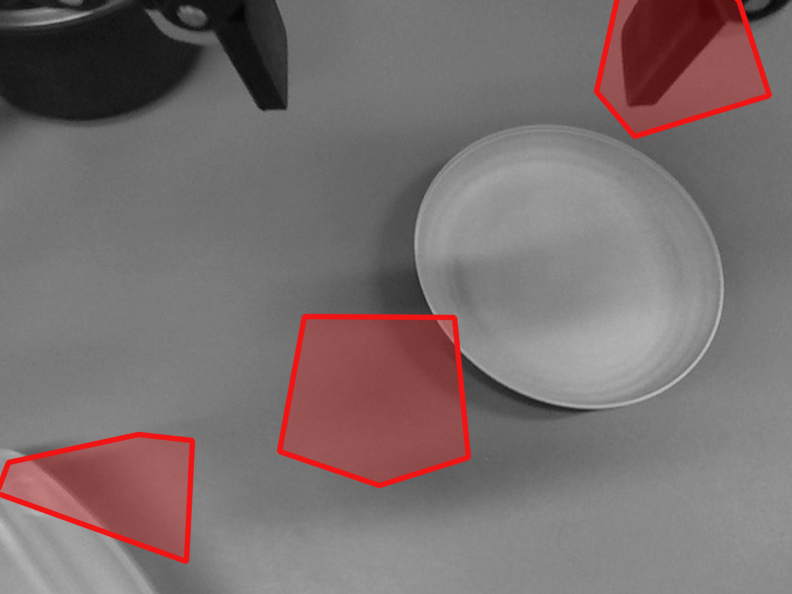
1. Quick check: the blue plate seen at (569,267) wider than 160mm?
yes
